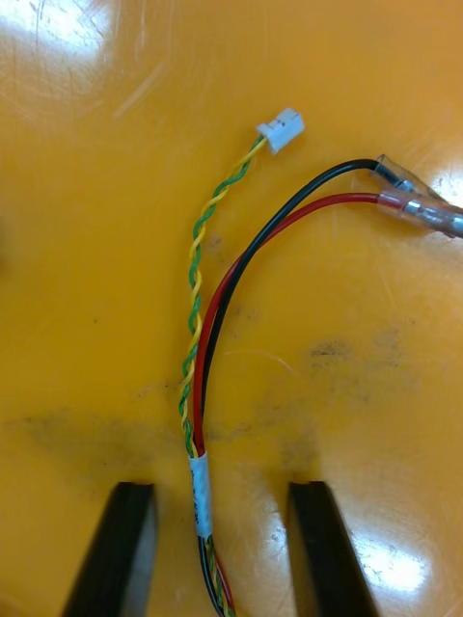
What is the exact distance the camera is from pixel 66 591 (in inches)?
4.20

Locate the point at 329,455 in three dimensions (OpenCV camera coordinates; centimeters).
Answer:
(2.8, 3.9, 10.0)

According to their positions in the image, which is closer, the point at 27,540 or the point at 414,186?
the point at 414,186

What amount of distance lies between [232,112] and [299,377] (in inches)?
2.46

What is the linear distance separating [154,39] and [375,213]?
59 mm

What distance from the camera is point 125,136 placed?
80mm

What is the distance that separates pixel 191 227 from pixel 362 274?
0.04 meters

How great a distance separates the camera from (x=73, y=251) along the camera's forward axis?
0.09 metres

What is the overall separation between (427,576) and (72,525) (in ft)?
0.34

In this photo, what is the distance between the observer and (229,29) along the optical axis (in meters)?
0.08

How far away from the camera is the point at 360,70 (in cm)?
7.9

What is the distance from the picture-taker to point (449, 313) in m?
0.09

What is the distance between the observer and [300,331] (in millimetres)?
92

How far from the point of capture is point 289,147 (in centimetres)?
8.2

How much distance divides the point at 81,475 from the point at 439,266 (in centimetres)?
10.3

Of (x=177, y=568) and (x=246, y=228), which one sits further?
(x=177, y=568)

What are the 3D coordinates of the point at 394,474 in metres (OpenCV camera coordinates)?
(0.046, 0.045, 0.102)

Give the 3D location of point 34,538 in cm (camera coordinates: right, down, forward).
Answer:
(-5.1, 6.3, 10.2)

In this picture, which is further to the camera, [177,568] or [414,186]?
[177,568]

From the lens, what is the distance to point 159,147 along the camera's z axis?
81 millimetres

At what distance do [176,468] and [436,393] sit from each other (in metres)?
0.07
